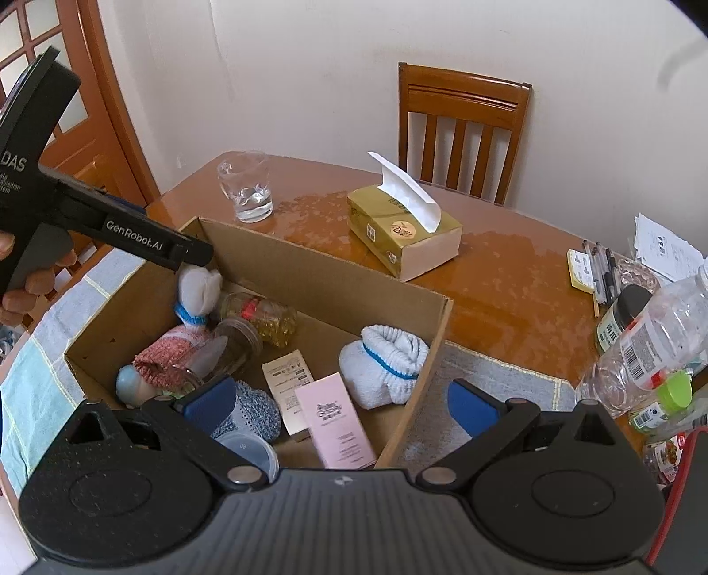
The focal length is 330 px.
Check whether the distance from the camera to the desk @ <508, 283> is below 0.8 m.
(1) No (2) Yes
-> 2
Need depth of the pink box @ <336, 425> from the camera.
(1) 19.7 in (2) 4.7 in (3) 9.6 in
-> 3
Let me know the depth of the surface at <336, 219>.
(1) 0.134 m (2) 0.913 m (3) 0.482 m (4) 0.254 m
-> 3
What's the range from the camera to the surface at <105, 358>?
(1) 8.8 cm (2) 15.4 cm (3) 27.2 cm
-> 3
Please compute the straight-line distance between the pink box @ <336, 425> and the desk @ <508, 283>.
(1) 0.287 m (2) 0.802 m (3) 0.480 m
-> 1
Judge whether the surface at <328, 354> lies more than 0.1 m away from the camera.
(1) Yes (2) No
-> 1
